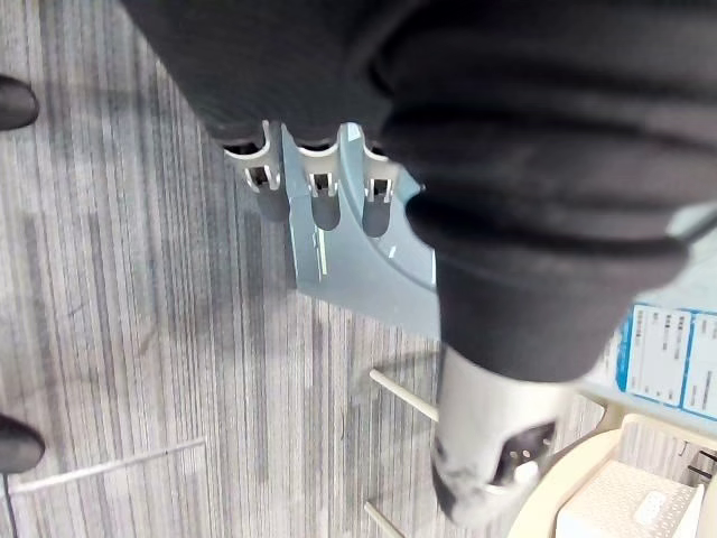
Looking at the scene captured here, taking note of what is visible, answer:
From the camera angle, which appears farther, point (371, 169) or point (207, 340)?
point (207, 340)

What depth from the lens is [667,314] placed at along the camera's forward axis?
0.567ft

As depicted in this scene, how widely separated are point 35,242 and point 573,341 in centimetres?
63.8

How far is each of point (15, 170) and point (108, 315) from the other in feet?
0.73

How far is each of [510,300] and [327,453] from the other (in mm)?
830

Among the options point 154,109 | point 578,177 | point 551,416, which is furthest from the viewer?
point 154,109

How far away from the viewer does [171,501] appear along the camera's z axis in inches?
24.19

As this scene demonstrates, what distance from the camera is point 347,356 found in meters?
0.77

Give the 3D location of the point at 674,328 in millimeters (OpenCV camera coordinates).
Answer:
(156, 25, 171)

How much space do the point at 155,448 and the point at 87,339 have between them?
22.2 centimetres

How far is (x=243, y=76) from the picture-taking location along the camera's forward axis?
61 millimetres

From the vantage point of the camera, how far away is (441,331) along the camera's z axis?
7.8 centimetres

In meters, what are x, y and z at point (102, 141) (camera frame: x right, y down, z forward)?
(-0.378, -0.197, 0.483)

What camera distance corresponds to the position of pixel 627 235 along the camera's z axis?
0.199 ft

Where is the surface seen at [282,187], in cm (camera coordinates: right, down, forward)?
(-4.0, -4.3, 15.8)

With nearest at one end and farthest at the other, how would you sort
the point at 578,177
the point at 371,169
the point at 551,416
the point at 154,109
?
the point at 578,177
the point at 551,416
the point at 371,169
the point at 154,109

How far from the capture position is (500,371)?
78mm

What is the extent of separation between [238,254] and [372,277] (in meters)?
0.31

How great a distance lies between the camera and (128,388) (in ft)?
1.80

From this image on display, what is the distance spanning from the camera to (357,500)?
841 millimetres

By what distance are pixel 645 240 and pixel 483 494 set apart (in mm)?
79

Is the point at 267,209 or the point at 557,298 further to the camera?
the point at 267,209

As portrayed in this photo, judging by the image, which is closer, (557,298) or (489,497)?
(557,298)
